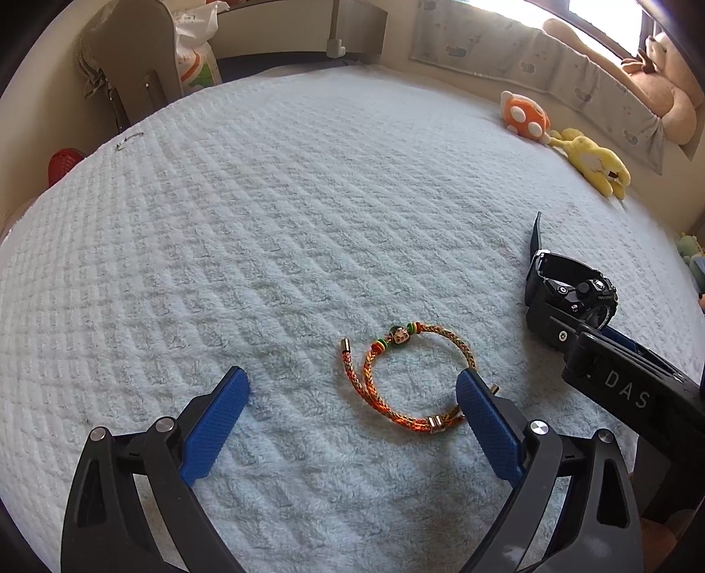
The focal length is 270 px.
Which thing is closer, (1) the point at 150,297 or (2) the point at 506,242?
(1) the point at 150,297

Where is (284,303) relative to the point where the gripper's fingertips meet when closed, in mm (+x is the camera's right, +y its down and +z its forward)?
(-33, -31, 1)

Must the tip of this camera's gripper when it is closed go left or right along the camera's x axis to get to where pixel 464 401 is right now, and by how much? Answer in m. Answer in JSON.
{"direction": "right", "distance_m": 0.046}

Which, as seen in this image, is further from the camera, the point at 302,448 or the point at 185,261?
the point at 185,261

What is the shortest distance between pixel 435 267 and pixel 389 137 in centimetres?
20.0

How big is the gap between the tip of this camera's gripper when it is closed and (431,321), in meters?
0.046

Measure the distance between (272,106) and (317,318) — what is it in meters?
0.356

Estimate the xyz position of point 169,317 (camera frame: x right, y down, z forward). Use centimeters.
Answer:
(-9.5, 1.2, 11.7)

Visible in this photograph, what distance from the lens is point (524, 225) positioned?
205 mm

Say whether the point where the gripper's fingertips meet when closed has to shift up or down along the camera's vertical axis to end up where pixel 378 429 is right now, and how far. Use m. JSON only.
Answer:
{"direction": "down", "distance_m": 0.020}

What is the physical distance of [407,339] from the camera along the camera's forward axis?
0.125m

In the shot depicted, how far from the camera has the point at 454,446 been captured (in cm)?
9.8

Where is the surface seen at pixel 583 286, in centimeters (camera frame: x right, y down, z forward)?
(13.1, -0.5, 11.3)

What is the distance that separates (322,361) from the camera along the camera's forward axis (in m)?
0.116

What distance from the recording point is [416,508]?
8.1 centimetres

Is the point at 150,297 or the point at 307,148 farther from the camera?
the point at 307,148

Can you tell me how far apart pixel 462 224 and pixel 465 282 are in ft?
0.197

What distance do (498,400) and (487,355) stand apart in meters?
0.050

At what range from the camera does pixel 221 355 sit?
4.36 inches

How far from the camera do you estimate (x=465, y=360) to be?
0.124 metres

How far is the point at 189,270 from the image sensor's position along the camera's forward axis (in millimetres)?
136

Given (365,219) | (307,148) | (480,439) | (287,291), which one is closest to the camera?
(480,439)

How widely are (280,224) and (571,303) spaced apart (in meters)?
0.182

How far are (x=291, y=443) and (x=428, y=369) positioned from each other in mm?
69

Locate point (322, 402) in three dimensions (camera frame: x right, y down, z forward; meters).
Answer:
(-0.013, 0.045, 0.105)

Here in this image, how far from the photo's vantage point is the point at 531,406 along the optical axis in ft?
0.363

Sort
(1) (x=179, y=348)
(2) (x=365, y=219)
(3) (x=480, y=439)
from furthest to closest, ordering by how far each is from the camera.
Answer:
(2) (x=365, y=219), (1) (x=179, y=348), (3) (x=480, y=439)
